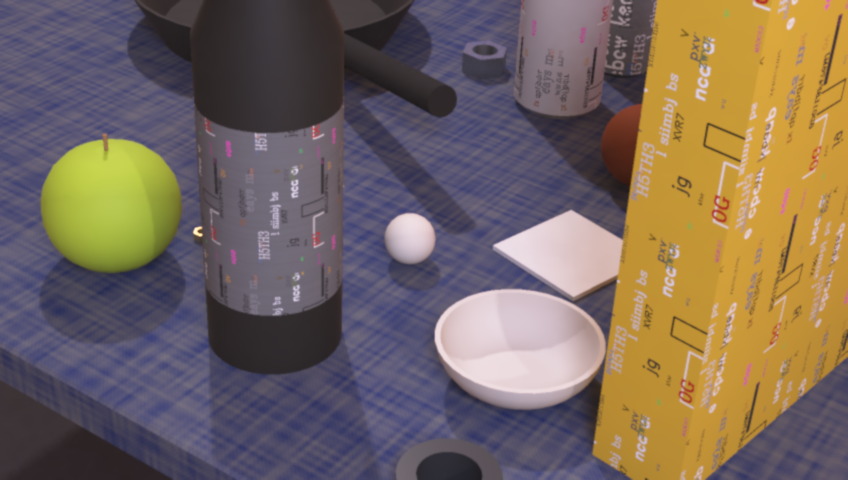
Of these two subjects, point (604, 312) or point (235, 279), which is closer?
point (235, 279)

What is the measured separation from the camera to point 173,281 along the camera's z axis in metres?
0.81

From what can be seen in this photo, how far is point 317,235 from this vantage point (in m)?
0.70

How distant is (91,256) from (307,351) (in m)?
0.14

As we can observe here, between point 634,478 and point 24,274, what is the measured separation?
382 mm

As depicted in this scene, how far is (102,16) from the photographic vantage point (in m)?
1.12

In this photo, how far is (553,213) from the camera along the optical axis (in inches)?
34.96

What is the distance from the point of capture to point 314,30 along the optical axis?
642mm

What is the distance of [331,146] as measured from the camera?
680mm

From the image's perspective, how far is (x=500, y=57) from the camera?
1.05m

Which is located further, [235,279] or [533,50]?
[533,50]

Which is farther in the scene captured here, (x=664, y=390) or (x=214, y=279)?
(x=214, y=279)

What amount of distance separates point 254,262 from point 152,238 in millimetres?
112

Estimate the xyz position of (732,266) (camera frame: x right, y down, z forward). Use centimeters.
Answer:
(13.6, 1.2, 59.3)

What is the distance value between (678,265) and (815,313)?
0.14 meters

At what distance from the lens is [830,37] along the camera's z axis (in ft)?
1.87

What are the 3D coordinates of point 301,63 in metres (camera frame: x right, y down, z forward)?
(-0.058, -0.084, 0.639)
